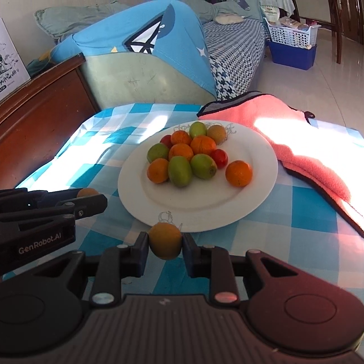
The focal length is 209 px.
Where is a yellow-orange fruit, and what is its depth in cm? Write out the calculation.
Position in the image: (165, 243)
Edges: (163, 222), (167, 259)
Size in pixels = sqrt((167 - 163)**2 + (259 - 222)**2) = 37 px
Actual size ~ 2.6 cm
Depth = focal length * actual size / size in pixels = 209 * 2.6 / 37 = 14.7 cm
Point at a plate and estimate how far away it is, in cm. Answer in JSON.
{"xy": [265, 193], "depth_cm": 19.8}
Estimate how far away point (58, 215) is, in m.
0.128
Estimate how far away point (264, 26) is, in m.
1.157
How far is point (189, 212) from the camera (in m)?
0.216
